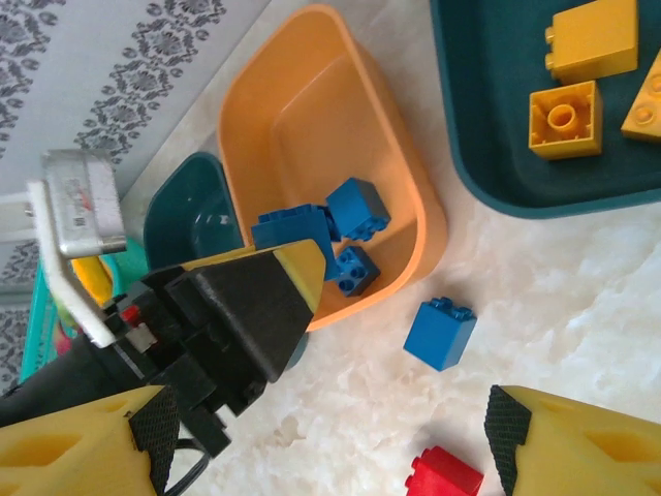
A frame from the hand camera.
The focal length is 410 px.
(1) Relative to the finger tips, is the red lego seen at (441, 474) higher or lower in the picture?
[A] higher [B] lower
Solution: [B] lower
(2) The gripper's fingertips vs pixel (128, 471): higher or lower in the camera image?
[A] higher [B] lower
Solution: [A] higher
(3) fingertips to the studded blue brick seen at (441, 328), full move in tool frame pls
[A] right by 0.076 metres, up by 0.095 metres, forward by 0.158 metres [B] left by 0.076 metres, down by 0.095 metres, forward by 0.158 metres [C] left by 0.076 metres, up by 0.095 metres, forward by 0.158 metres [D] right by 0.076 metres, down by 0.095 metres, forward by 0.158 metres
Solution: [D] right by 0.076 metres, down by 0.095 metres, forward by 0.158 metres
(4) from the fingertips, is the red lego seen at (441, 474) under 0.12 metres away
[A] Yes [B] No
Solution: [B] No
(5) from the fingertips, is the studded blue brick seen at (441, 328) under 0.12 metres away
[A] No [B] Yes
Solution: [A] No
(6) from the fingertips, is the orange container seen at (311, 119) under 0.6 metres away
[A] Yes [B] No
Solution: [A] Yes
